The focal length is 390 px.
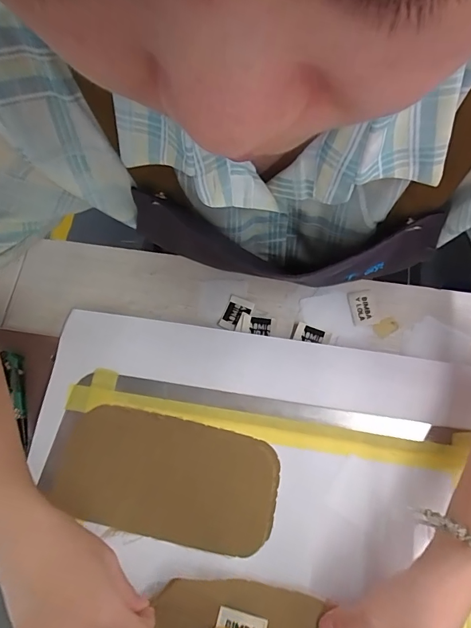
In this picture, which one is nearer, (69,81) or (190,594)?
(69,81)

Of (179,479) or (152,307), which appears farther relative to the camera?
(152,307)

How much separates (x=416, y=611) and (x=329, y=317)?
250 millimetres

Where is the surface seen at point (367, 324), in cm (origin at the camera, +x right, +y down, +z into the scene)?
(13.9, 1.1, 41.5)

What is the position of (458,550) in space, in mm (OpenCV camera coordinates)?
(153, 162, 270)

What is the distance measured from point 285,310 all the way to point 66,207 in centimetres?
23.3

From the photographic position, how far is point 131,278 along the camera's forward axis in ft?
1.452

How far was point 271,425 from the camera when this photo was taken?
37.0 centimetres

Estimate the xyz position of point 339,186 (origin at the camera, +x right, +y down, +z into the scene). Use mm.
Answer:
(65, -80, 246)

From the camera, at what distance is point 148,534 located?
0.344m

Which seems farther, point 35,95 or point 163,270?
point 163,270

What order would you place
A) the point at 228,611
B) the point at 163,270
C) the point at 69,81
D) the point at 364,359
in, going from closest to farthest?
1. the point at 69,81
2. the point at 228,611
3. the point at 364,359
4. the point at 163,270

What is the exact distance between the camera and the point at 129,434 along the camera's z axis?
374 millimetres

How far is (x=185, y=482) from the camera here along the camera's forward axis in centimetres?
36.0

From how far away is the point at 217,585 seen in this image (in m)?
0.323

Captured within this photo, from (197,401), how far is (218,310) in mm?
103

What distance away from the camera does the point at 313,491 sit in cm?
35.1

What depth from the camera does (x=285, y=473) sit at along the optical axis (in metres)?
0.357

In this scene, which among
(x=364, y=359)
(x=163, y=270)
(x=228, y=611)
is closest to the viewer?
(x=228, y=611)

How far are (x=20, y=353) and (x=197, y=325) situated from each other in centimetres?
18.7

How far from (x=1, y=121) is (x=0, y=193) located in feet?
0.179

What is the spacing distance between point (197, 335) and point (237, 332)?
4.3 cm

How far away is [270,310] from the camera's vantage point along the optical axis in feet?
1.391
